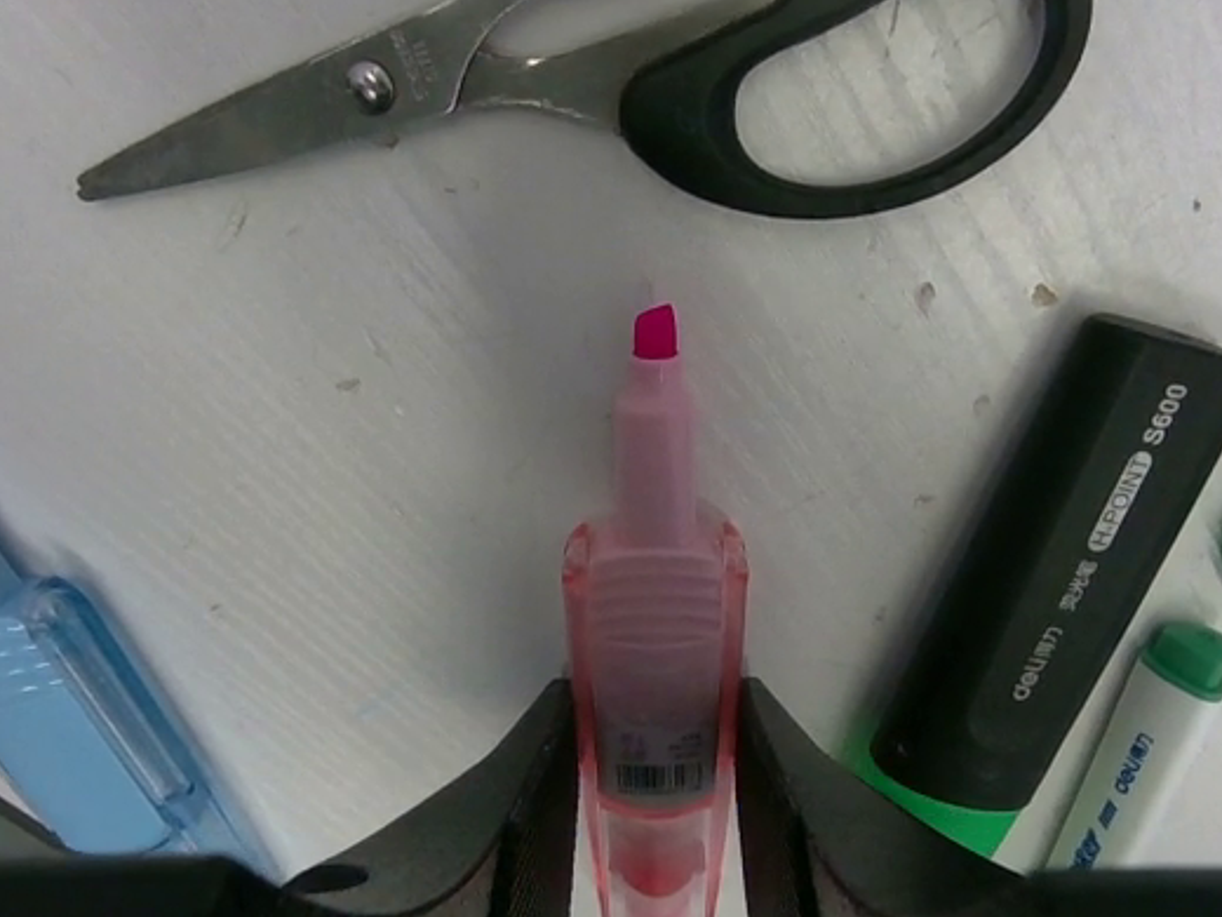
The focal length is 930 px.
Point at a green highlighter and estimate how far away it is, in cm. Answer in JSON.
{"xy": [1143, 407], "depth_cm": 11.4}
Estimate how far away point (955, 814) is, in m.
0.14
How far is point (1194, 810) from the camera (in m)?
0.16
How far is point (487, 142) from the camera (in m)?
0.11
